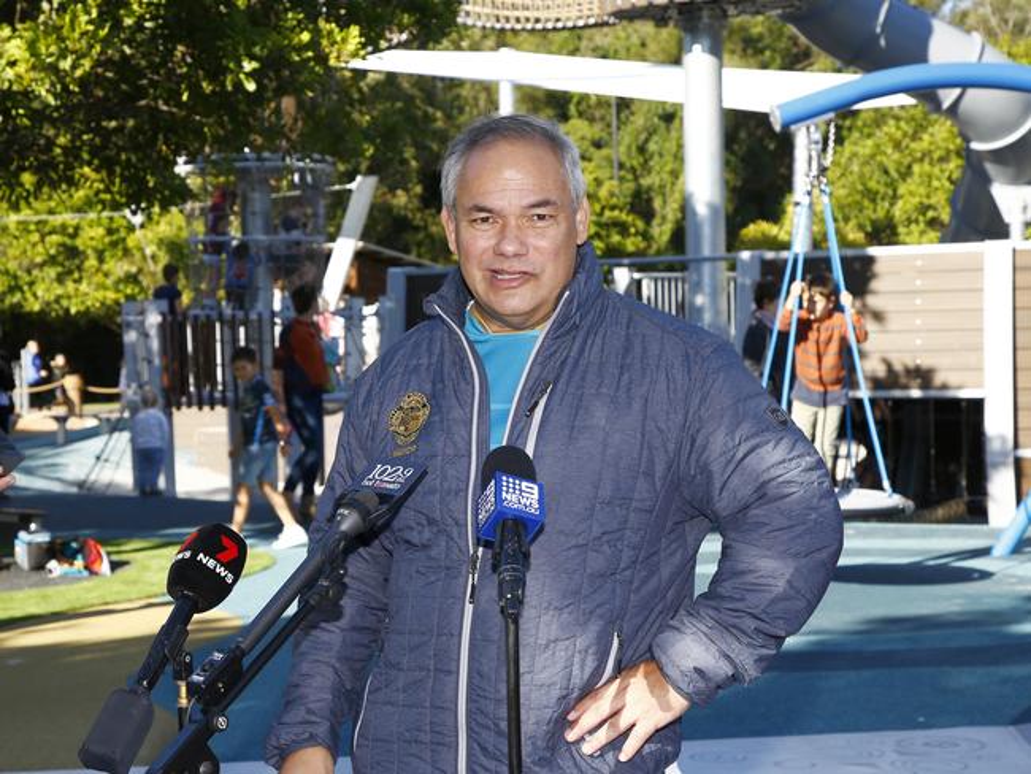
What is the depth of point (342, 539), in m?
2.709
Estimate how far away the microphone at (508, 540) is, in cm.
263.9
